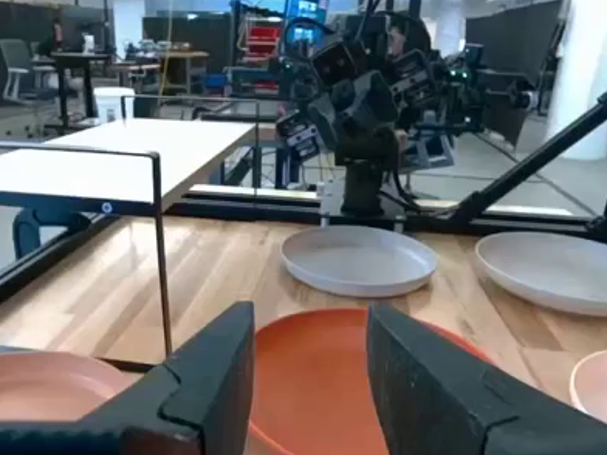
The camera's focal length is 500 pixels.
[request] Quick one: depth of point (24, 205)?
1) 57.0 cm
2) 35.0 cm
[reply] 2)
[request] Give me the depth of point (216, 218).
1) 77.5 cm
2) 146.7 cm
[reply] 1)
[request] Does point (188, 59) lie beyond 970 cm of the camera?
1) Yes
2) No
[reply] 2)
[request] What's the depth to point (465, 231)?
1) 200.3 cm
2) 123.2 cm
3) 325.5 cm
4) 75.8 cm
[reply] 4)
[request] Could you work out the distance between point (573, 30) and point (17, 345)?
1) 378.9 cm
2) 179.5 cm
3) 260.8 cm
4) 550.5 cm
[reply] 4)
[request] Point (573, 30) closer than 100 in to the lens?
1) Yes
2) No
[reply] 2)
